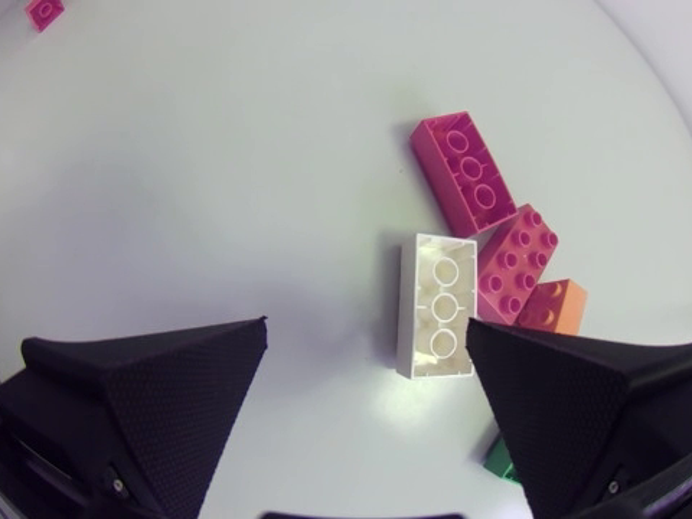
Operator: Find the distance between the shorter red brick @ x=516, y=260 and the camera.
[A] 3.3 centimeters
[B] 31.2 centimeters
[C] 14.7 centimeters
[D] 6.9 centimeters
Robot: C
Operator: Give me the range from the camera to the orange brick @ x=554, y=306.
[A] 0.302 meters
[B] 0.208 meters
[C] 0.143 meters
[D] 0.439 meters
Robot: C
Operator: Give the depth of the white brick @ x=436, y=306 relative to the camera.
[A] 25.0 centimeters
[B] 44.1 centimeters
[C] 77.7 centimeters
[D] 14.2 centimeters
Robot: D
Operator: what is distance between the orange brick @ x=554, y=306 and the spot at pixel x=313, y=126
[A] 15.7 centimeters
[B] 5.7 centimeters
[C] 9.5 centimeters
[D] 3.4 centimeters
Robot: A
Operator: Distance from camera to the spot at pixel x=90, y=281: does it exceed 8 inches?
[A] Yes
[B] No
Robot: B
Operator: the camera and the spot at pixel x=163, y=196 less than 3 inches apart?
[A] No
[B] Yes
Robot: A
